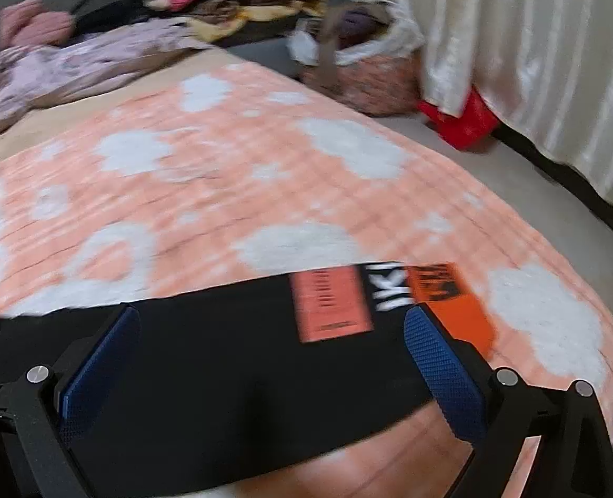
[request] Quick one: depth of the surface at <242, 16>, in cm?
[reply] The depth is 115.0 cm.
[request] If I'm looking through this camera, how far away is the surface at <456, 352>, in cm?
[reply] Roughly 8.4 cm.
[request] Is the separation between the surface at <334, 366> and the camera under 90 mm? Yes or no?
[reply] no
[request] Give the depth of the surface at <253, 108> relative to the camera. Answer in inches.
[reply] Depth: 16.5 in.
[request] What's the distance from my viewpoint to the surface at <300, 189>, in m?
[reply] About 0.305 m from the camera.
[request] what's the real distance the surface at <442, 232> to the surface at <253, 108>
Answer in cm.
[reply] Straight line: 30.5 cm.
